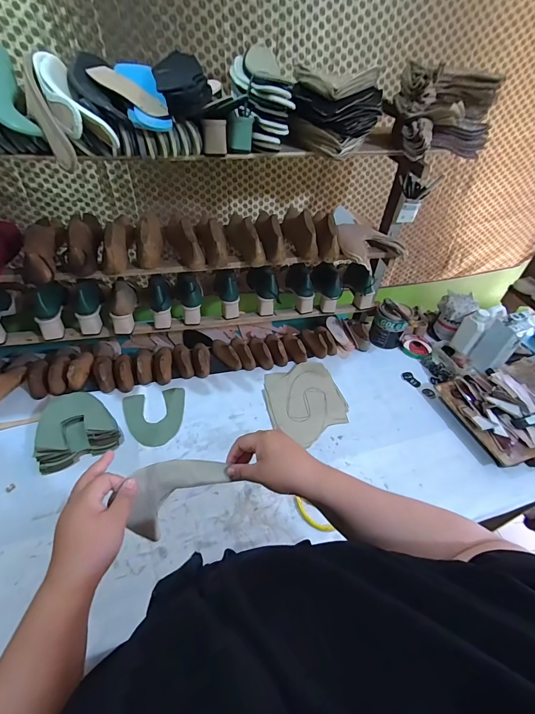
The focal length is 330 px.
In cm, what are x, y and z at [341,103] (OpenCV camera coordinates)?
(14.1, -47.8, 62.0)

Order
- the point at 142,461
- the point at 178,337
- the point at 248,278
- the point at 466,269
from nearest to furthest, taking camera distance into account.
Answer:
the point at 142,461 → the point at 248,278 → the point at 178,337 → the point at 466,269

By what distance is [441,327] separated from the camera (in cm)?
112.0

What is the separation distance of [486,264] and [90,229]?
166.8 cm

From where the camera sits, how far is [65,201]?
975mm

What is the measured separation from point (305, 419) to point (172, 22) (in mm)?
1017

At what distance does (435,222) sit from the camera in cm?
133.3

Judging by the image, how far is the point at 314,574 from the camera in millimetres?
274

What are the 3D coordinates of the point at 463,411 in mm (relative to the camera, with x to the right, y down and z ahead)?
(528, 147, 882)

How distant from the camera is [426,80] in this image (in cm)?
64.6

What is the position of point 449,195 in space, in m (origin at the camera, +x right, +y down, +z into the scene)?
(0.701, -0.619, 1.263)

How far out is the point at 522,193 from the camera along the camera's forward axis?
1.361 meters

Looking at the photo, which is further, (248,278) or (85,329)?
(248,278)

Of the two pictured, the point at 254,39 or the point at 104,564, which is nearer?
the point at 104,564

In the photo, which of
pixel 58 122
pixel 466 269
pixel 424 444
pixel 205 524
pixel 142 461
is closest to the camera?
pixel 58 122

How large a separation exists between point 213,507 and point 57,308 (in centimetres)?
64.7

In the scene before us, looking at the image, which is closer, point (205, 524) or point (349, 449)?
point (205, 524)

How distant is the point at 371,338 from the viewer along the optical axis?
1.132m

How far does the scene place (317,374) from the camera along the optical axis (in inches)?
39.69

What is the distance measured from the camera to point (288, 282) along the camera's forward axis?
107.4 cm

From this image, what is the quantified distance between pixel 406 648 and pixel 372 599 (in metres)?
0.037

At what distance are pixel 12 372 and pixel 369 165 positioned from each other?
50.27 inches

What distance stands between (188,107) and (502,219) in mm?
1443
